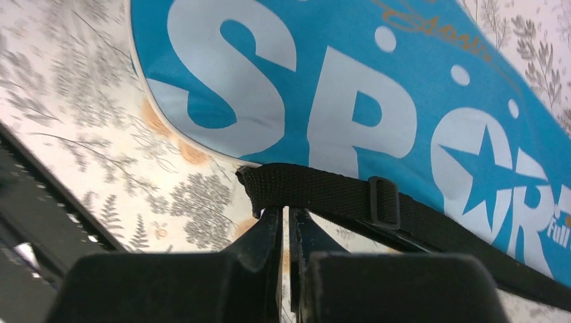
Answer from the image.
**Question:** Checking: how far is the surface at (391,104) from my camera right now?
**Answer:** 19.7 centimetres

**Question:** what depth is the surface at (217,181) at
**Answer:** 27.8 centimetres

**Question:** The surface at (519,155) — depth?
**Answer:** 27.2 centimetres

